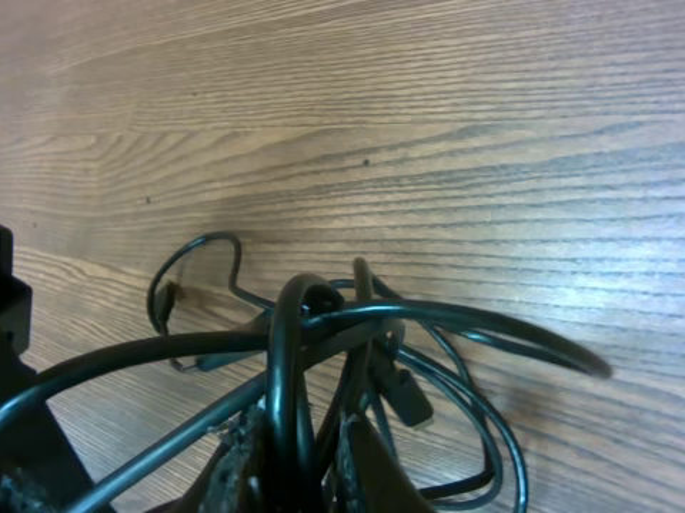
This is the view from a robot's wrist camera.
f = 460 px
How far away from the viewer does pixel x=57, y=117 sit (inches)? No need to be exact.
About 19 in.
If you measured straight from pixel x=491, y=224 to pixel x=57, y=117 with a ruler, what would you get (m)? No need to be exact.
About 0.47 m.
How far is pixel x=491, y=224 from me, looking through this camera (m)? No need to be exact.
About 0.25 m.
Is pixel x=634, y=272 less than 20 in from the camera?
Yes.
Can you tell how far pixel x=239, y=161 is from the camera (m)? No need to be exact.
About 0.34 m.
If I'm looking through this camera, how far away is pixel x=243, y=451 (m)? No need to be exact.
About 0.07 m.
